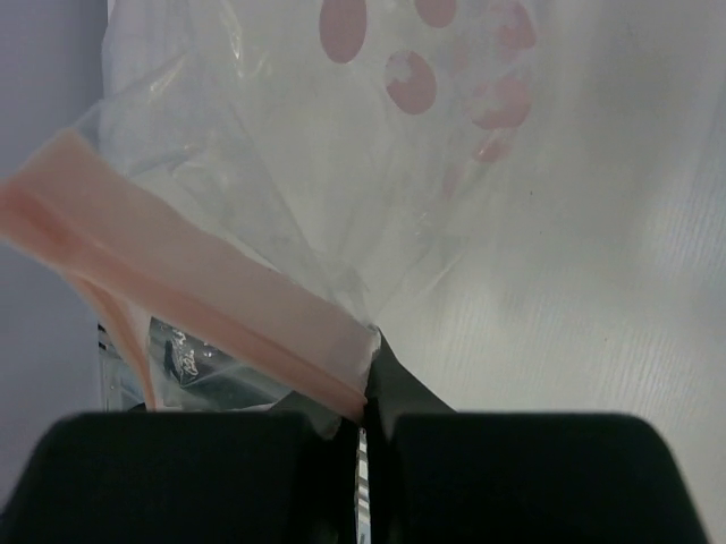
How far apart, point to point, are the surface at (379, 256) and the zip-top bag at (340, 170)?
81mm
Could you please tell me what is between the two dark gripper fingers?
A corner of the pinkish strip along the edge of a clear plastic bag is between the gripper fingers.
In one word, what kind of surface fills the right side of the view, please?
Tabletop
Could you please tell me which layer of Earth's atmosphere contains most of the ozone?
The stratosphere
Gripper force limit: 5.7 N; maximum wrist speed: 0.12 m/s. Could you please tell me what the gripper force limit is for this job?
5.7 N
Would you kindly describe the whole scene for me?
A dark two-fingered gripper is at the bottom of the view, holding the edge of a clear plastic bag with a pinkish strip and pink oval spots. The bag is over a pale, finely lined surface, and a dark item with light writing is partly visible at the lower left.
